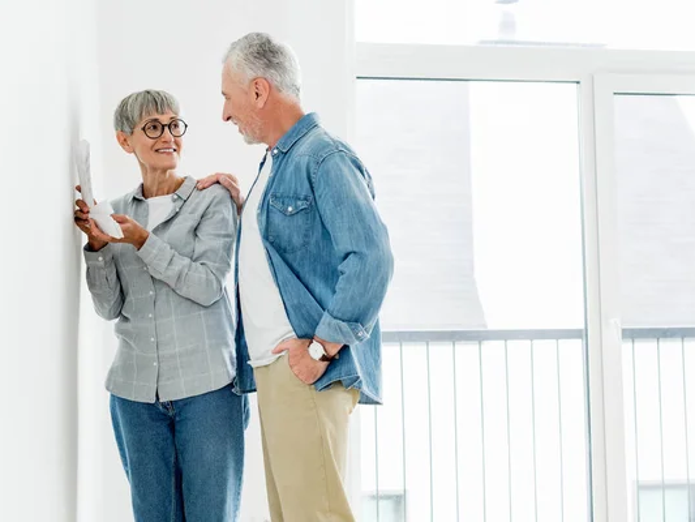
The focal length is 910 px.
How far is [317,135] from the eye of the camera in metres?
1.95

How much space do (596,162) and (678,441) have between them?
106 cm

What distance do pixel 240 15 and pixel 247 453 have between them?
1.36m

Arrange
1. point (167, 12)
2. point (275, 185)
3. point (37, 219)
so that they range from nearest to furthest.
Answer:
point (37, 219) < point (275, 185) < point (167, 12)

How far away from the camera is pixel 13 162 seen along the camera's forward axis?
1.46 metres

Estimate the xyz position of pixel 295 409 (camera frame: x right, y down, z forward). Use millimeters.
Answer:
(-109, 309, 1897)

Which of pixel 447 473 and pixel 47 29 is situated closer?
pixel 47 29

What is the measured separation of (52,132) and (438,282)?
63.2 inches

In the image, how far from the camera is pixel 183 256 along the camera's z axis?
6.77 feet

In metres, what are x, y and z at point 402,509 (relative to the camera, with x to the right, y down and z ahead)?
(0.19, 0.86, 3.13)

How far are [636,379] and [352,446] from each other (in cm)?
108

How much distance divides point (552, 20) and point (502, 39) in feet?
0.64

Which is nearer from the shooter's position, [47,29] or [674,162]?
[47,29]

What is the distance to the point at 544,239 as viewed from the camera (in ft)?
10.5

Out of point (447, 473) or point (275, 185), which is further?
point (447, 473)

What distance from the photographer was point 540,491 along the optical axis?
3.19m

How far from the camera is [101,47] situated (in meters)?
2.77

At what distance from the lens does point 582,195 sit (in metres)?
3.20

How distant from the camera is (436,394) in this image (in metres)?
3.15

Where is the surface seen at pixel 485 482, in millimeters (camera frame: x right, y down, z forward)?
(484, 774, 3173)

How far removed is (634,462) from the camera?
323 cm

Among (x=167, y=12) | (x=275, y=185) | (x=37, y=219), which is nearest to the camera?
(x=37, y=219)

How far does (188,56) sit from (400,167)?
2.62 ft
